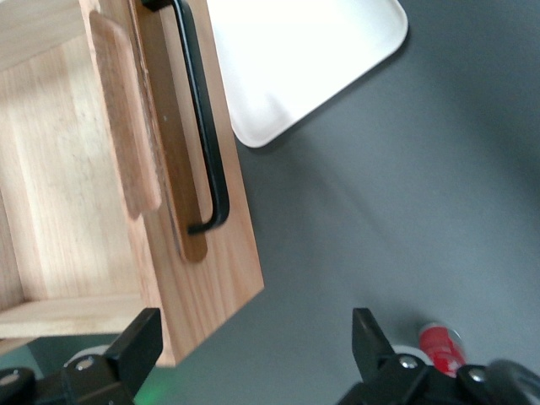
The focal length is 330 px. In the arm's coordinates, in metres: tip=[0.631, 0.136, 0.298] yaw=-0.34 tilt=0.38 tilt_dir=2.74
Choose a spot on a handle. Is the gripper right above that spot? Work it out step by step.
Handle: pixel (184, 17)
Where the gripper would land: (353, 217)
Gap right in the image ~ -0.070 m
Gap up in the image ~ 0.170 m
Image right, in the arm's axes = (cos(yaw), sin(yaw)) = (cos(-0.34), sin(-0.34)) = (0.943, -0.333)
Image up, in the arm's axes = (-sin(yaw), cos(yaw)) = (0.333, 0.943)
Move = gap right * image right + gap up * image up = -0.070 * (0.943, -0.333) + 0.170 * (0.333, 0.943) = (-0.009, 0.184) m
Target = tip + move = (0.631, 0.136) + (-0.009, 0.184) = (0.622, 0.320) m
Length of the move = sqrt((-0.009)**2 + 0.184**2) = 0.184 m
Lined up (within 0.02 m)? 0.184 >= 0.02, so no
